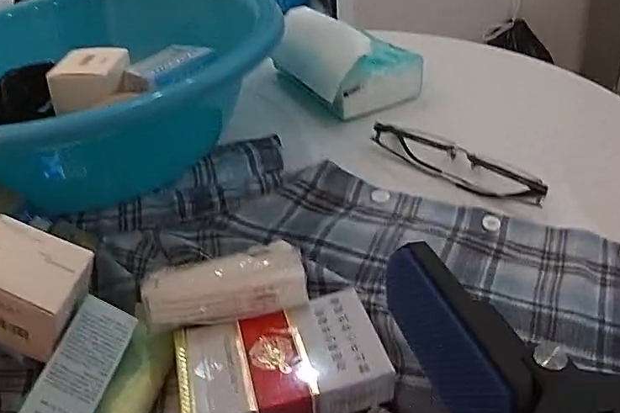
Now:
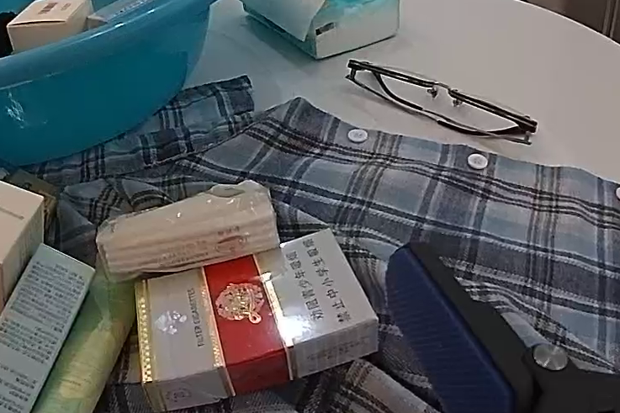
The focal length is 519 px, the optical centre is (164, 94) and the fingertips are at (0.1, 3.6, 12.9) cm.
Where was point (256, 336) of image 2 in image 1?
[285, 384]
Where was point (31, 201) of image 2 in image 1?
[81, 256]
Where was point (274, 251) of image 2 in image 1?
[303, 307]
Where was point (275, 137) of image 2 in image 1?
[303, 197]
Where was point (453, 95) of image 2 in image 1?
[470, 159]
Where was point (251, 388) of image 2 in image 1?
out of view
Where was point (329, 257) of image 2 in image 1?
[353, 314]
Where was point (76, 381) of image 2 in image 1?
out of view
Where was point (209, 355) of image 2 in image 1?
[242, 400]
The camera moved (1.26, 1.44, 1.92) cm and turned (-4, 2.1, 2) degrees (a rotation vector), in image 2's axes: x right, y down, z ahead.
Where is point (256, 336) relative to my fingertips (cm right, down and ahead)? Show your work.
Match in image 1: (285, 384)
Lens distortion: too large to triangulate
Depth: about 16.9 cm
Right of the camera: about 3.3 cm
Down from the camera: about 8.7 cm
Offset = (right, down, depth) - fingertips = (3.3, 8.7, 16.9) - (0.1, 3.6, 12.9) = (3.2, 5.1, 4.0) cm
Between the fingers? no
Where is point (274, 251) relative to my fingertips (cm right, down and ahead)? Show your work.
Match in image 1: (303, 307)
Lens distortion: too large to triangulate
Depth: about 20.5 cm
Right of the camera: about 4.6 cm
Down from the camera: about 6.5 cm
Offset = (right, down, depth) - fingertips = (4.6, 6.5, 20.5) - (0.1, 3.6, 12.9) = (4.5, 2.9, 7.6) cm
Between the fingers? no
